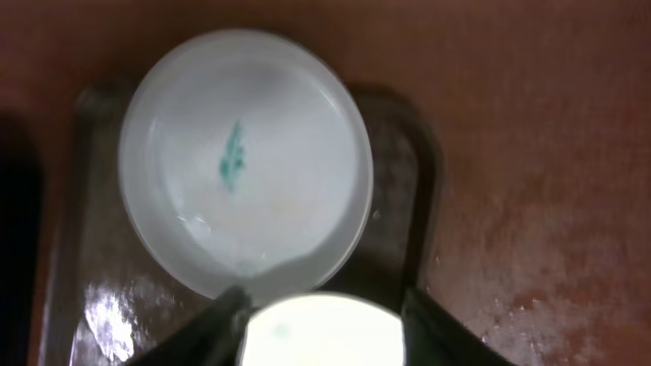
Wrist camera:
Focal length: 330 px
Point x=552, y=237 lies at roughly 21.4 centimetres from the camera.
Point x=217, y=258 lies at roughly 26.3 centimetres from the camera.
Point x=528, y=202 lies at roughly 21.7 centimetres from the camera.
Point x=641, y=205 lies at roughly 20.4 centimetres from the camera.
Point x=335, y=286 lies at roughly 24.4 centimetres from the camera.
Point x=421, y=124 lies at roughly 23.2 centimetres from the camera.
